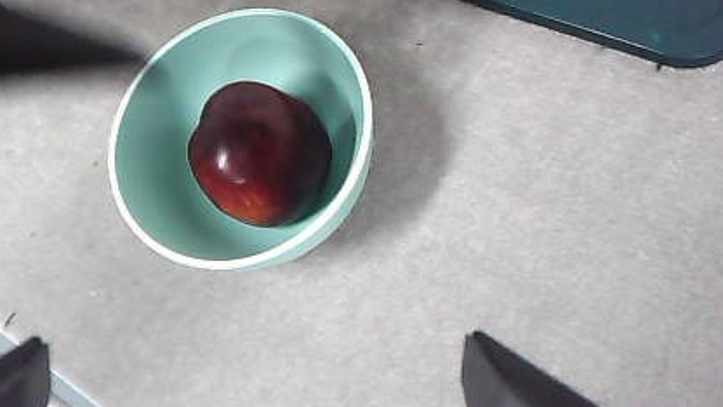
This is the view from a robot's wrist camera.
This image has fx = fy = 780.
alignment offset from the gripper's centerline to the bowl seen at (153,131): 50mm to the left, then 47mm down
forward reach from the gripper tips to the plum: 196mm
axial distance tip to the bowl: 256mm
